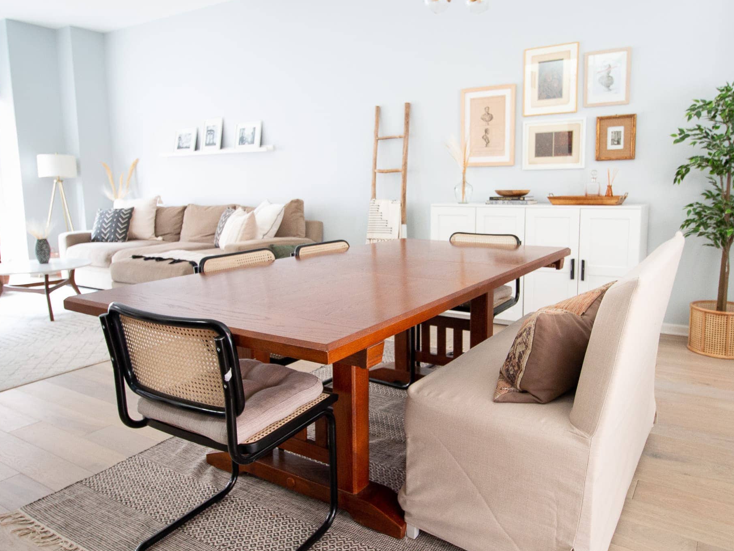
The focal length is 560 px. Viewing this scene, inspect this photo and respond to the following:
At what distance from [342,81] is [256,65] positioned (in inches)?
42.9

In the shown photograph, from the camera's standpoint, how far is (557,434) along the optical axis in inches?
51.7

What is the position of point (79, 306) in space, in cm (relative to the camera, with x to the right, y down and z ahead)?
(-81, 9, 160)

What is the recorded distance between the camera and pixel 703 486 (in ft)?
6.01

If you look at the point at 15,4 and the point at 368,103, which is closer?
the point at 368,103

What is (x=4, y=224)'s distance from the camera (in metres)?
6.89

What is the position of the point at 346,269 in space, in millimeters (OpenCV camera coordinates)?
(-78, -23, 2174)

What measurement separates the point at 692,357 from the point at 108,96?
6680 millimetres

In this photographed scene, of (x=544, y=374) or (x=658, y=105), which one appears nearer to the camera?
(x=544, y=374)

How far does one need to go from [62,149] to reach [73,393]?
4897 millimetres

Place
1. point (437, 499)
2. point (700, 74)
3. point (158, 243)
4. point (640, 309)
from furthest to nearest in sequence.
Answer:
point (158, 243) > point (700, 74) > point (437, 499) > point (640, 309)

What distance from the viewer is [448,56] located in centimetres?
426

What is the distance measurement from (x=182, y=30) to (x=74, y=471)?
17.0 feet

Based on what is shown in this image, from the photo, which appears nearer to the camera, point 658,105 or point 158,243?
point 658,105

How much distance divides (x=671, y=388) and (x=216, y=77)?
503cm

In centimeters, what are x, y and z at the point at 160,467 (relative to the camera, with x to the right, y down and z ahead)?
(-76, 71, 208)

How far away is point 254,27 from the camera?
5.42 metres

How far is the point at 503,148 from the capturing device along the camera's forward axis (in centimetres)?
411

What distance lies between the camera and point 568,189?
12.8ft

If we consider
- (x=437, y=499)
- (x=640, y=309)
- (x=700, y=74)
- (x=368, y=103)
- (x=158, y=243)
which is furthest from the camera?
(x=158, y=243)

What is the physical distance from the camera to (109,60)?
675 centimetres

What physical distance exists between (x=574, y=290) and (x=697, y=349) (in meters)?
0.77

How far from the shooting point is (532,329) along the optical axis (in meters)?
1.42
